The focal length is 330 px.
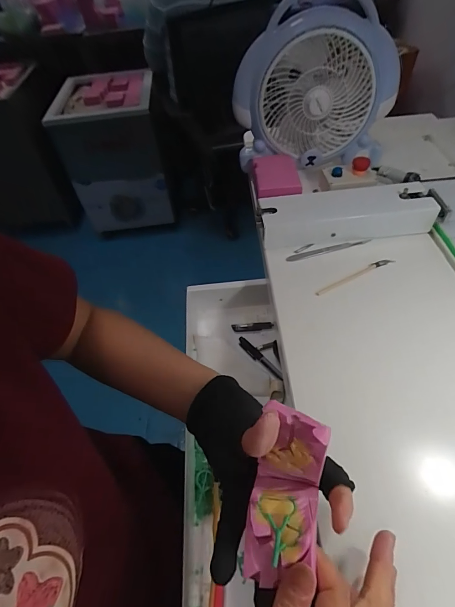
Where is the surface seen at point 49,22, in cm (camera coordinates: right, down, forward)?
(-84.5, -133.8, 158.2)

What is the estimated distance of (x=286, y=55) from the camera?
51.7 centimetres

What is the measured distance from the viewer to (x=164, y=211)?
160.8 centimetres

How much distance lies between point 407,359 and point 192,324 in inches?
15.65

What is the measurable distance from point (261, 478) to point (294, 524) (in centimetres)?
3.9

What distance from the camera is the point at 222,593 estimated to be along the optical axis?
1.135 ft

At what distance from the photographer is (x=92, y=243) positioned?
5.779 ft

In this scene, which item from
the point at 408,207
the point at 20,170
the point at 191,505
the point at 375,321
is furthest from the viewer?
the point at 20,170

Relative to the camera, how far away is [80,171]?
57.38 inches

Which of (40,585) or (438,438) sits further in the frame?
(438,438)

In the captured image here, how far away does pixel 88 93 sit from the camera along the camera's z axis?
5.209 ft

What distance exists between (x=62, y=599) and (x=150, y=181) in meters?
1.489

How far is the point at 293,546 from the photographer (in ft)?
0.694

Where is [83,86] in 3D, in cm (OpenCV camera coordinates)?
(-69.3, -104.4, 160.1)

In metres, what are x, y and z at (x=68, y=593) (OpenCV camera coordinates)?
(-0.103, 0.187, 0.215)

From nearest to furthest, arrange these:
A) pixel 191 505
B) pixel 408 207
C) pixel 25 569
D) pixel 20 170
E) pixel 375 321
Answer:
1. pixel 25 569
2. pixel 191 505
3. pixel 408 207
4. pixel 375 321
5. pixel 20 170

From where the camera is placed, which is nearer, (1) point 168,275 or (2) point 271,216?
(2) point 271,216

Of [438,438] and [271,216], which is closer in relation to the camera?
[271,216]

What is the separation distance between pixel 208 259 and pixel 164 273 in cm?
26.2

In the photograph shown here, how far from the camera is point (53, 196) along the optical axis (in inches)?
62.76

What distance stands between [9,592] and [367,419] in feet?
2.104

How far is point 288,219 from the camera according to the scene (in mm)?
499

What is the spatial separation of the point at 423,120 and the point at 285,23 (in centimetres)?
44.7
